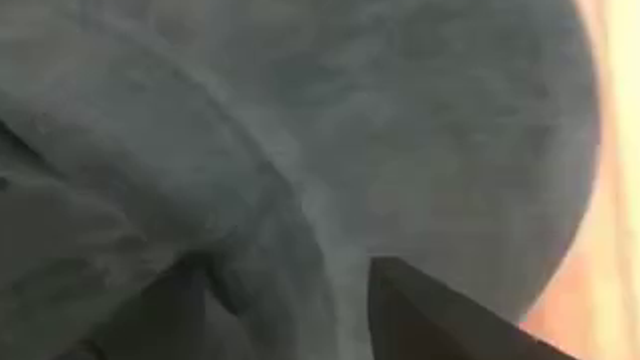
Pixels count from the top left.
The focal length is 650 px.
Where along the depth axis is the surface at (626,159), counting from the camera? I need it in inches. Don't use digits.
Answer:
Eight inches
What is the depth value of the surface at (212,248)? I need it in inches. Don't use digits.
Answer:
Six inches
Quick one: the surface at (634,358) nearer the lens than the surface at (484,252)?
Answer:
Nope
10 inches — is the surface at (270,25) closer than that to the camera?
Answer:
Yep
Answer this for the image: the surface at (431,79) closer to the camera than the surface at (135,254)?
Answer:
Nope
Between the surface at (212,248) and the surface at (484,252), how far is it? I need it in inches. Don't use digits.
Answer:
Three inches
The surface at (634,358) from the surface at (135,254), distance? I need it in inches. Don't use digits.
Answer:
Six inches
